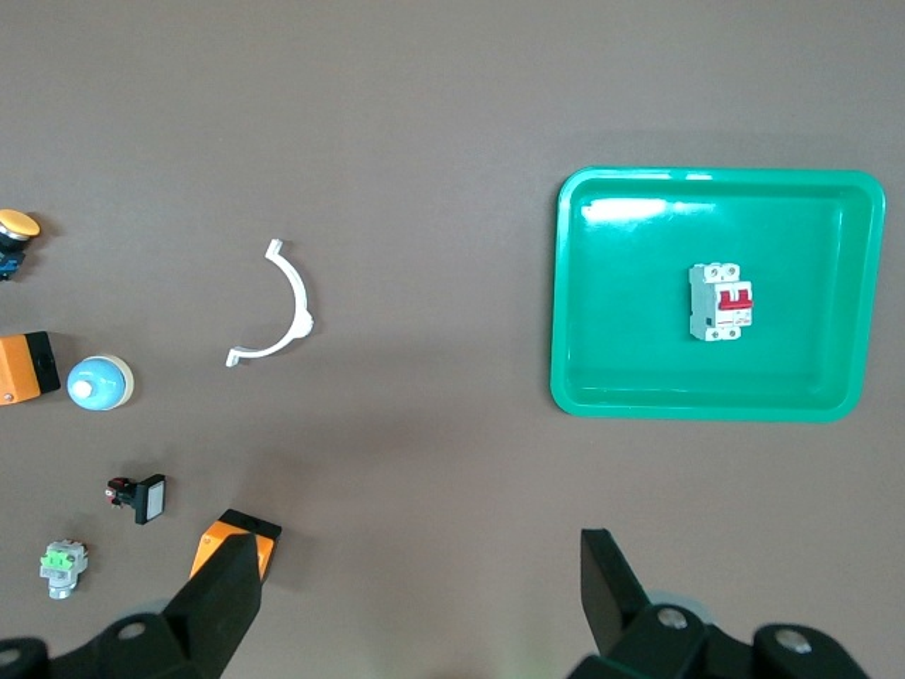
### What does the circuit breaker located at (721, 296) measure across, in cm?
5.9cm

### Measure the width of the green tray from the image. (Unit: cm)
33.2cm

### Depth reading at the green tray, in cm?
58.2cm

